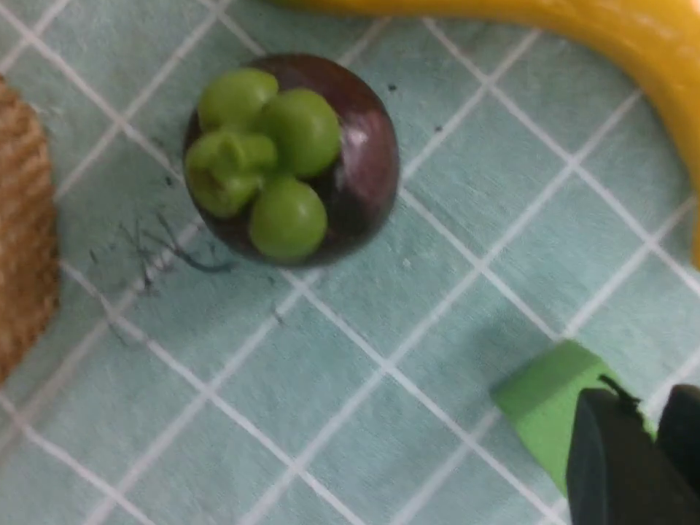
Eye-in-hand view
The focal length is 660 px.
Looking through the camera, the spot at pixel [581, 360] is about 21.8 centimetres away.
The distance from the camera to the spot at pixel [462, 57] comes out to 23.6 centimetres.
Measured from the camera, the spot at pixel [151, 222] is 23.5 centimetres away.
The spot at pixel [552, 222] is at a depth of 23.6 centimetres.
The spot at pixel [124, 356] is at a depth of 23.6 centimetres.
